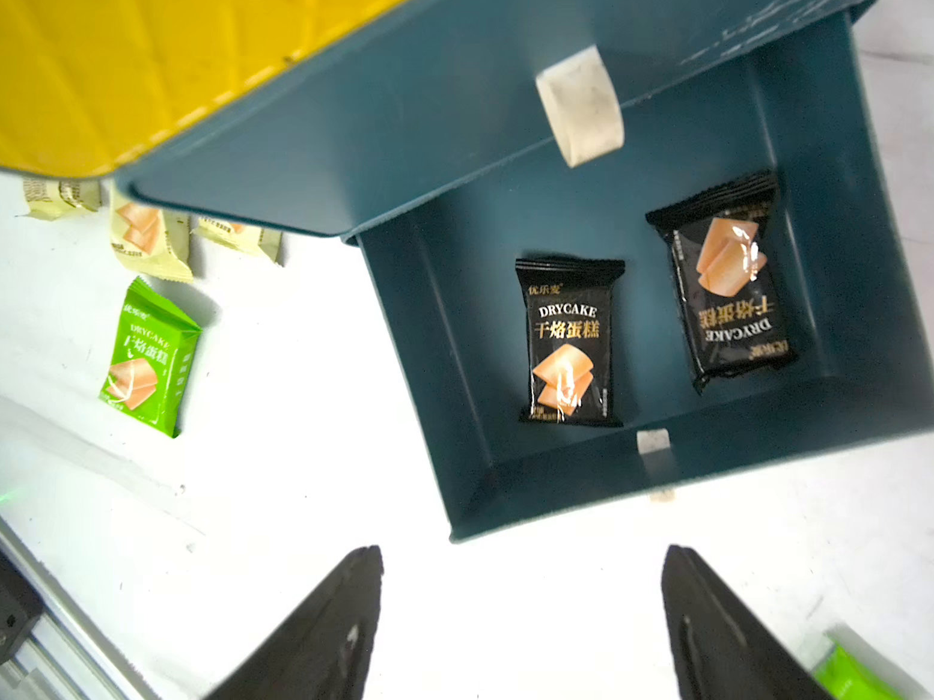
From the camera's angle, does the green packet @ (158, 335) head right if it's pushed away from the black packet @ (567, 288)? no
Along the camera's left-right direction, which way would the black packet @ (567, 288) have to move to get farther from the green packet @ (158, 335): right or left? right
